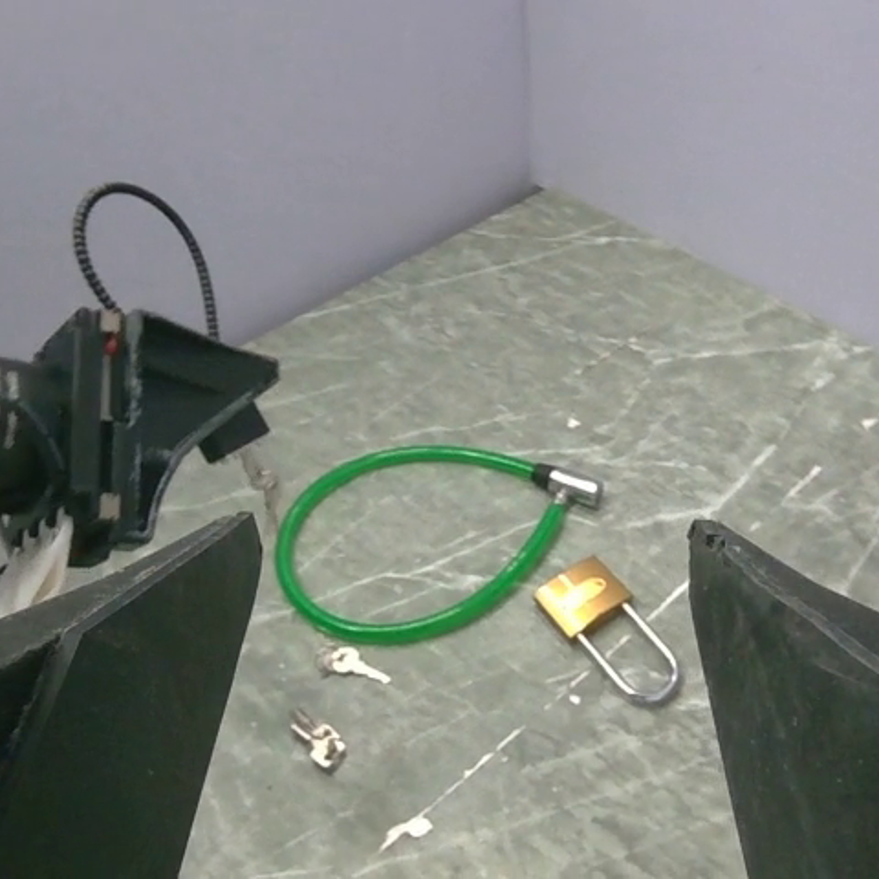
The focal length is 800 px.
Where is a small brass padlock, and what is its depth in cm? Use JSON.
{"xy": [583, 596], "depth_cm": 57.0}
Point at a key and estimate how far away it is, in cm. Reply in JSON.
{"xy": [339, 660], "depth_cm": 56.5}
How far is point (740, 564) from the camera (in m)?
0.12
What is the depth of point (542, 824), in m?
0.48
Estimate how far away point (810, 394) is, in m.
0.71
